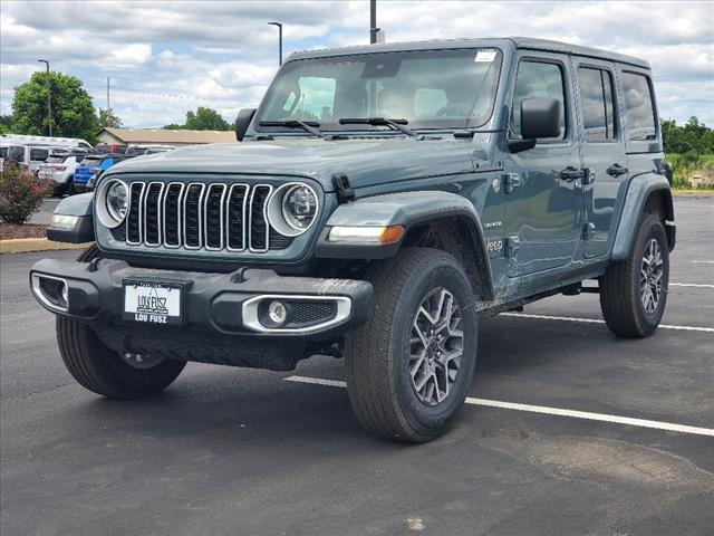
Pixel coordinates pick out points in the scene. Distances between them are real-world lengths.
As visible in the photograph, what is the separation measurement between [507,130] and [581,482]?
2.32m

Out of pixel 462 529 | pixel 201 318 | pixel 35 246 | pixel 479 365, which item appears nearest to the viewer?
pixel 462 529

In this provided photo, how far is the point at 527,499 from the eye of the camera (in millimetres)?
4426

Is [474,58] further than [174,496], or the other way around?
[474,58]

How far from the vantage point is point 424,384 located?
207 inches

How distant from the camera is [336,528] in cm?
413

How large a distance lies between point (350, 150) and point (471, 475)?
1.77 m

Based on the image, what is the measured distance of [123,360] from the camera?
243 inches

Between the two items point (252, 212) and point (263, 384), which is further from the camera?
point (263, 384)

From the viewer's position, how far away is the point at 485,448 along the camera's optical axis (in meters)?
5.21

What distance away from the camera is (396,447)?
525 cm

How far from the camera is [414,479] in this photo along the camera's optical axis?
474 centimetres

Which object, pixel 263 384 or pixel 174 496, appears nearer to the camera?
pixel 174 496

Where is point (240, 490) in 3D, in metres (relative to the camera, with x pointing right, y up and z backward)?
(-0.50, -0.96, -4.63)

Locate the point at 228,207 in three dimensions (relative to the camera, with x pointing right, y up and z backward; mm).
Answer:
(-604, 285, -5047)

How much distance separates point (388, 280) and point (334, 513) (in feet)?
3.86

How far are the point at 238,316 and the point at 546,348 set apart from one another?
3.66 m

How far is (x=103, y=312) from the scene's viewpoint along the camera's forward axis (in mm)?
5195

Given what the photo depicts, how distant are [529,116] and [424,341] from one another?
1527 mm

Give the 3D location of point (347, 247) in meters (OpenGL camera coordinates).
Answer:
(-0.04, 0.09, -4.75)

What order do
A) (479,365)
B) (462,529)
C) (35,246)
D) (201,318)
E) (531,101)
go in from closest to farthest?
(462,529) < (201,318) < (531,101) < (479,365) < (35,246)

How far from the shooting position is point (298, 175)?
16.1 feet

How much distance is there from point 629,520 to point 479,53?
3.23 m
